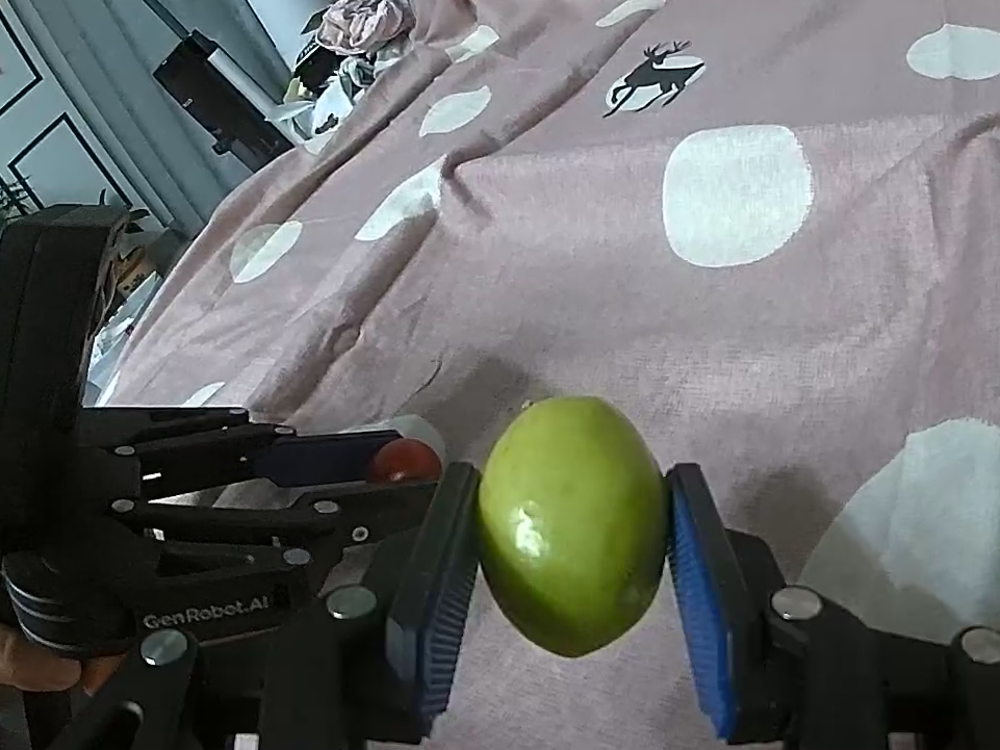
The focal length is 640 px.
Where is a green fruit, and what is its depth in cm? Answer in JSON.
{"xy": [572, 498], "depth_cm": 10.0}
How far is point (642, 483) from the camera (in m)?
0.106
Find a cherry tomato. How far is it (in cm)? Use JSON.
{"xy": [405, 461], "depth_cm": 20.8}
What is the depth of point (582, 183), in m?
0.304
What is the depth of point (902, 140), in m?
0.215
